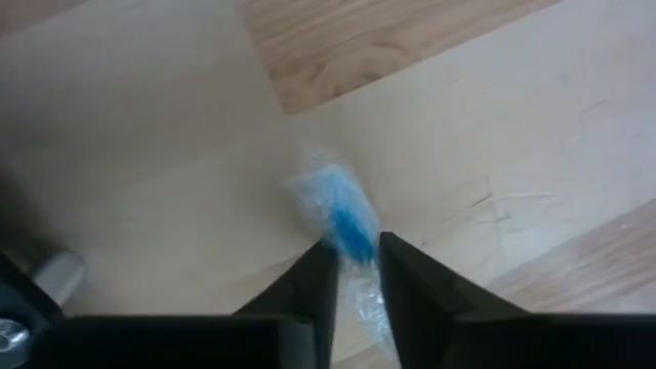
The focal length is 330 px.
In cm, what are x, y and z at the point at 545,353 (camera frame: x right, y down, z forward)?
(2.4, 1.8, 3.6)

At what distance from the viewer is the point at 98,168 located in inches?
3.64

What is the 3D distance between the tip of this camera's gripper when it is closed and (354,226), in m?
0.007

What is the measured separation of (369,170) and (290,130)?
2.9 centimetres

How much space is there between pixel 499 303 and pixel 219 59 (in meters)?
0.087

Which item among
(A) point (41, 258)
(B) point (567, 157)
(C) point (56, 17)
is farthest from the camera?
(B) point (567, 157)

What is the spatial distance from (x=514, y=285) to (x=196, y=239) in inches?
5.11

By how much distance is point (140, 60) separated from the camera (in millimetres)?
84

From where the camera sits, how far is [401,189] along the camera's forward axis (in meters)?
0.113

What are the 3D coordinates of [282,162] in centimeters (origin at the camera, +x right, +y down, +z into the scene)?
(-1.5, -0.8, 10.2)

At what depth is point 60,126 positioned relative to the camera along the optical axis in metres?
0.087

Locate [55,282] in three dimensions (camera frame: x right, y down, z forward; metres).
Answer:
(-0.080, 0.028, 0.096)

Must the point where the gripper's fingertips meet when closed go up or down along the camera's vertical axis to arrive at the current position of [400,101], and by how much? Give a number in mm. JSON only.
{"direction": "up", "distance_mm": 45}

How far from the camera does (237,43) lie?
0.285 ft

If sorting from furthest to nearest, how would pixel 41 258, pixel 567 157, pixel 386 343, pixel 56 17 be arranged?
pixel 386 343
pixel 567 157
pixel 41 258
pixel 56 17

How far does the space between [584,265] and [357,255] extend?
10.8cm

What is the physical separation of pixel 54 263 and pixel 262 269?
6.2cm

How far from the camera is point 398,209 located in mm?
116

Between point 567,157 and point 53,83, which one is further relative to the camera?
point 567,157

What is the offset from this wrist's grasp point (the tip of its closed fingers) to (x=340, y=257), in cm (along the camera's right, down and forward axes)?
(-0.6, 0.5, 0.5)

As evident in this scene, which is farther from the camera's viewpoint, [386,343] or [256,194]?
[386,343]

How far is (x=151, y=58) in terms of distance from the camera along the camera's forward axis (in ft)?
0.278

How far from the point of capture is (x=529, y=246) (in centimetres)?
13.4

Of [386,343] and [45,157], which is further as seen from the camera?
[386,343]

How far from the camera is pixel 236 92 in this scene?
0.092 metres

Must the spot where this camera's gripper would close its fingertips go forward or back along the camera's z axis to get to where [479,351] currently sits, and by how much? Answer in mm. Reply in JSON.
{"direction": "back", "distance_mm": 61}

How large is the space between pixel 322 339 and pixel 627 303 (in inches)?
7.07
